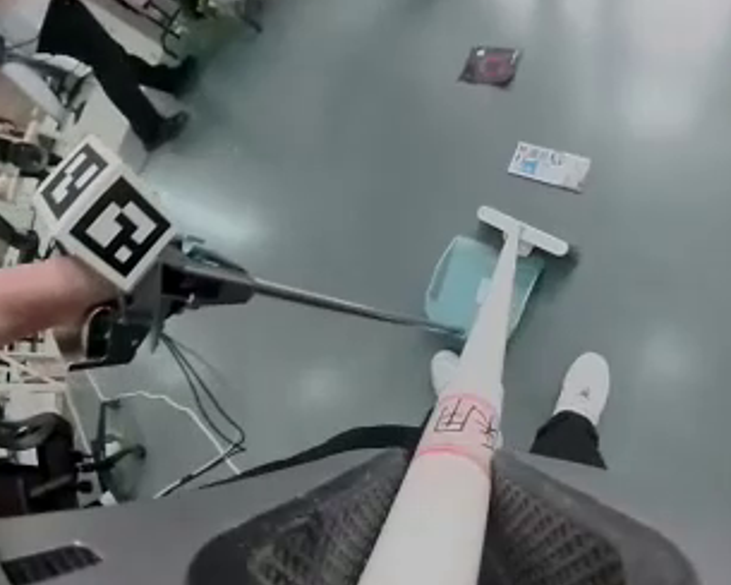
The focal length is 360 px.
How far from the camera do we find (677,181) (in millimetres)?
649

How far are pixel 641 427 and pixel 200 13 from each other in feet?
8.997

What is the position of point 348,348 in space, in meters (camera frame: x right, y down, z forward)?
(-0.052, 0.169, 1.098)

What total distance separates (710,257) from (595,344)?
34.9 cm

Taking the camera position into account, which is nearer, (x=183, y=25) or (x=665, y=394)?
(x=665, y=394)

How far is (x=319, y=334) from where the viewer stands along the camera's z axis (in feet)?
3.815

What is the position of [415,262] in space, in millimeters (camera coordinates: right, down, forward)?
(140, -84, 1015)

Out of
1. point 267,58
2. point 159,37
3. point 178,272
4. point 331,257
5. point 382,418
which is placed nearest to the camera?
point 178,272

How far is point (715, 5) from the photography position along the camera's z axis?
0.571m

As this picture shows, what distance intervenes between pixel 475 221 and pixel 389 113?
508mm

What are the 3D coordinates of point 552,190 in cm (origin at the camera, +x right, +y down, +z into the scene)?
(47.3, -26.3, 82.4)

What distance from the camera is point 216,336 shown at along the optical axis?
144.0 centimetres

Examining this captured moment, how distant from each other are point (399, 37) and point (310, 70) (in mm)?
416

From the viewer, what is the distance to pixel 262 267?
1.349m

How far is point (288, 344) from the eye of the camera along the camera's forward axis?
4.033 ft

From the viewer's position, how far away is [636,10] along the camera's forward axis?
713 millimetres

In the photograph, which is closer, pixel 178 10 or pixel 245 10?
pixel 245 10

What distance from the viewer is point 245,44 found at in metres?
1.727

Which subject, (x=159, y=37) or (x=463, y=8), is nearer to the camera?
(x=463, y=8)

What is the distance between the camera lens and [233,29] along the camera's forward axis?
1.844 m

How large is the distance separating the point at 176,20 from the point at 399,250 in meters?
2.528

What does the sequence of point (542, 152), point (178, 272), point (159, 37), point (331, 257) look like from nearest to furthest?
point (178, 272)
point (542, 152)
point (331, 257)
point (159, 37)

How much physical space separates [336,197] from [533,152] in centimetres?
64.5
